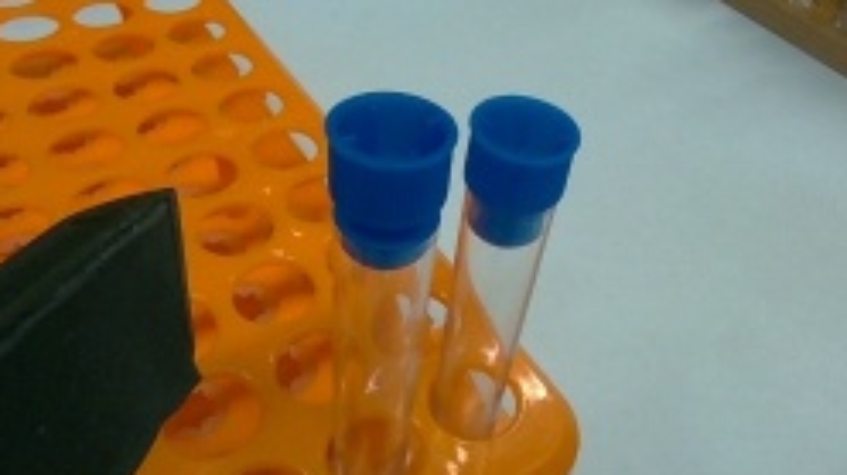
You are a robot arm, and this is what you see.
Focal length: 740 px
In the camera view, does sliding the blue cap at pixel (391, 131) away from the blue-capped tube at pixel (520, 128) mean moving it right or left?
left
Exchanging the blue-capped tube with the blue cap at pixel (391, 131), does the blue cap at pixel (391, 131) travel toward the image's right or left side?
right
